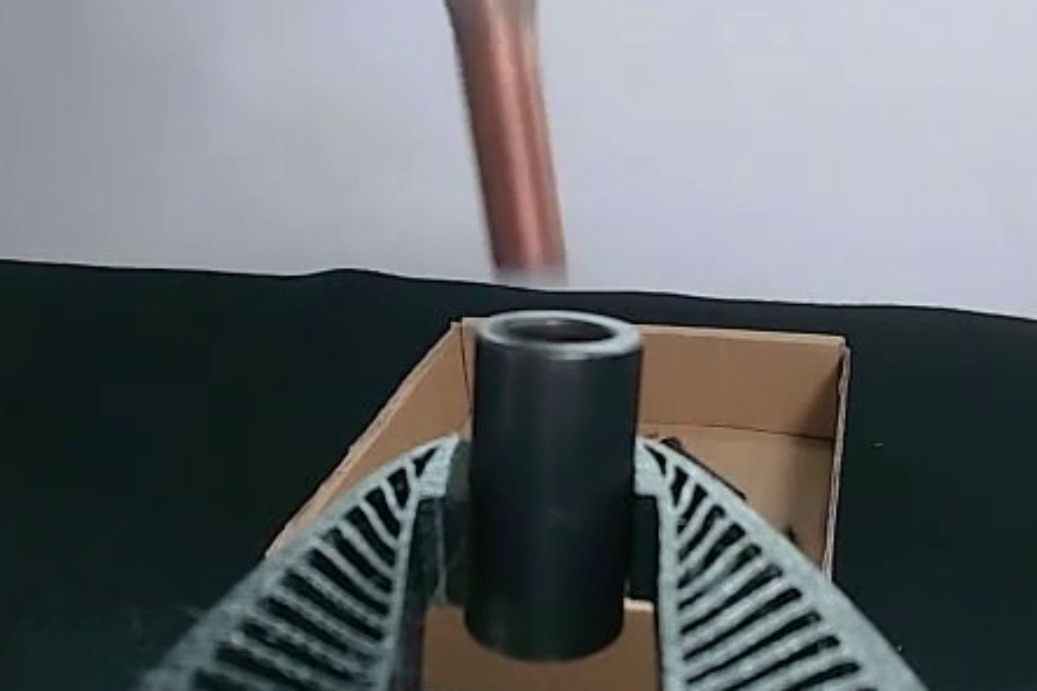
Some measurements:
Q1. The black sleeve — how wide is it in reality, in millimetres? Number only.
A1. 21

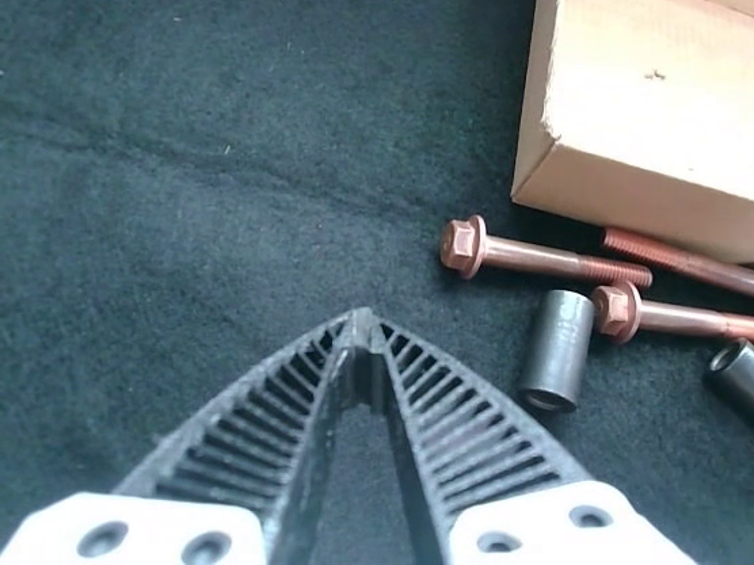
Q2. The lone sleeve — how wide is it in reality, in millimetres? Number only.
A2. 17

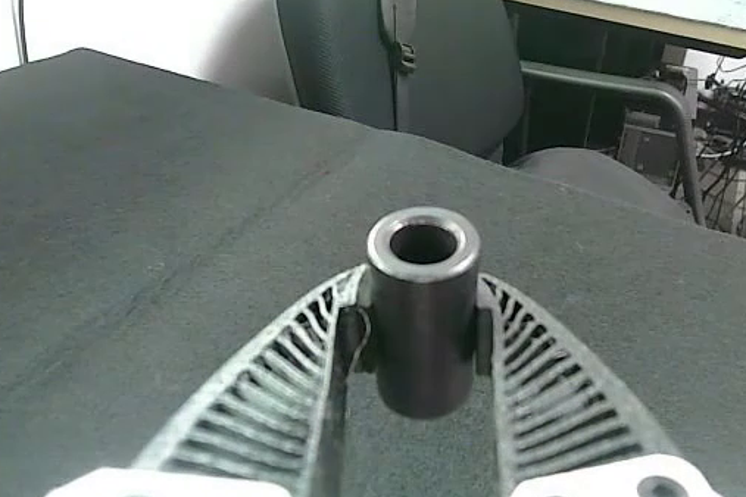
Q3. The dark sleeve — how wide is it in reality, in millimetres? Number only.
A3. 20

